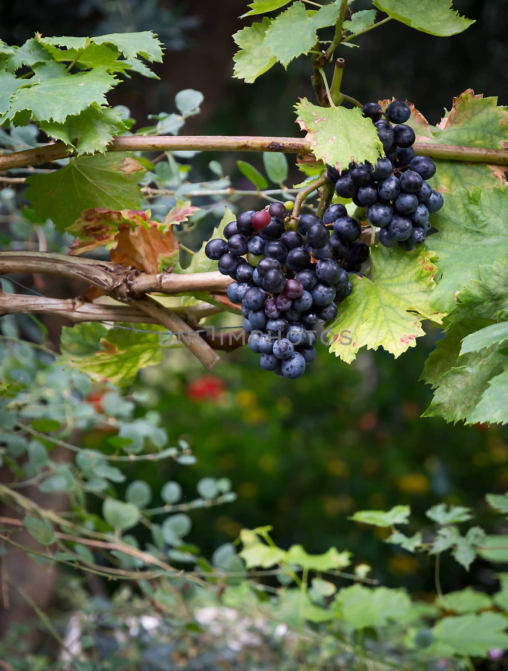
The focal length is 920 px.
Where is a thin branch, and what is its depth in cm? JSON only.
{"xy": [180, 330], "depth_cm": 74.8}
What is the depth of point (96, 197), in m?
0.789
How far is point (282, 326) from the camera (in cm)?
67.7
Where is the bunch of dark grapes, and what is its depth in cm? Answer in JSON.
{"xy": [288, 278], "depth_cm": 68.4}
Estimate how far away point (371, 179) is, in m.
0.668
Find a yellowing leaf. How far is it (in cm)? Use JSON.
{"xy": [386, 305], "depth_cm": 68.2}
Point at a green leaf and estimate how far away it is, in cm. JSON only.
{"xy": [86, 187], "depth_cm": 78.7}
